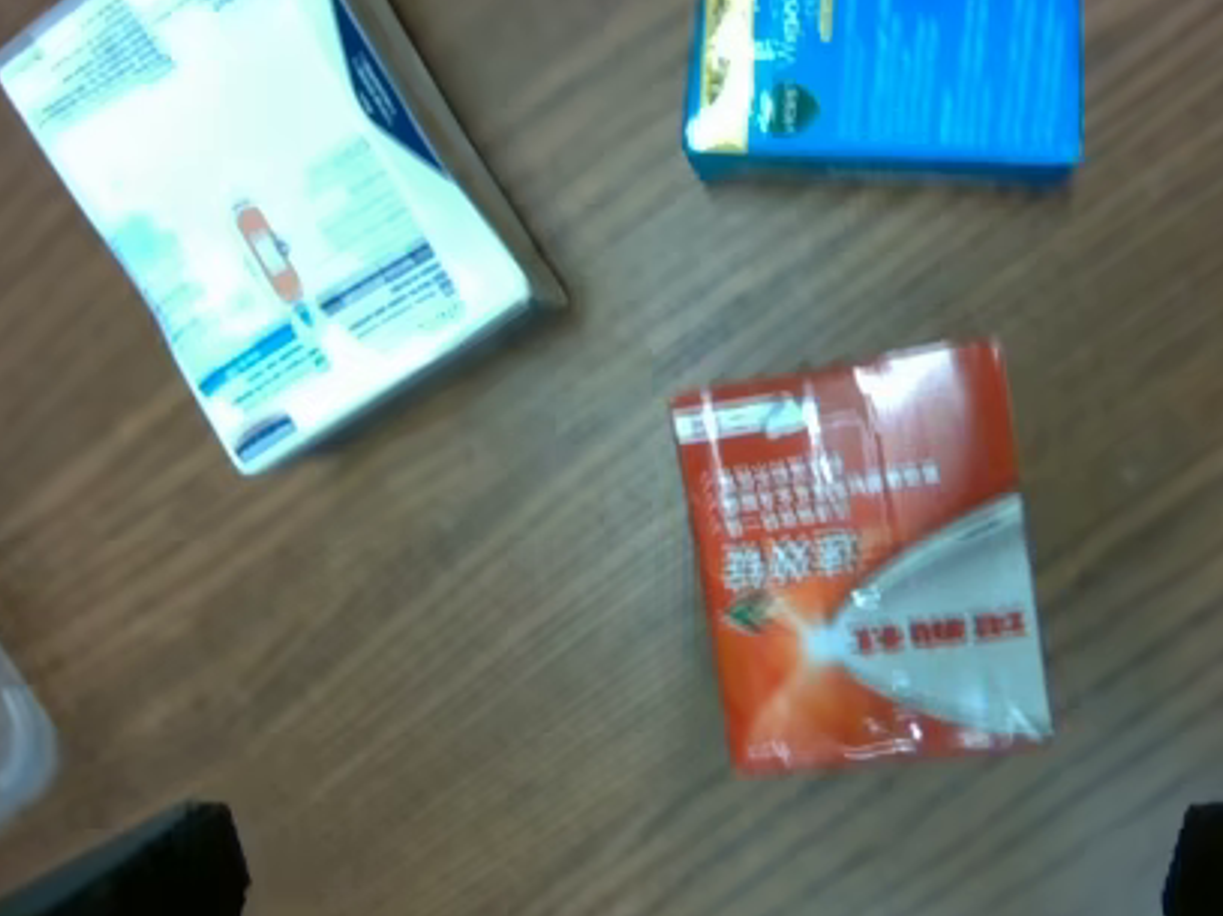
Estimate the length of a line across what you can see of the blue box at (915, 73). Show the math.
Physical size ≈ 7.8 cm
Endpoints: (692, 73), (1080, 73)
Size in pixels = 1080 − 692 = 388 px
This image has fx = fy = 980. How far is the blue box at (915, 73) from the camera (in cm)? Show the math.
Depth = focal length × physical size ÷ size in pixels = 980 × 7.8 ÷ 388 = 19.7 cm
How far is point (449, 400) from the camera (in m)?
0.251
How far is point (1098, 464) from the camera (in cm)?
22.9
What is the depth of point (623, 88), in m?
0.236
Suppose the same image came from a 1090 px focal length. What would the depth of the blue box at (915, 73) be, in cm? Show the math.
Depth = focal length × physical size ÷ size in pixels = 1090 × 7.8 ÷ 388 = 21.9 cm
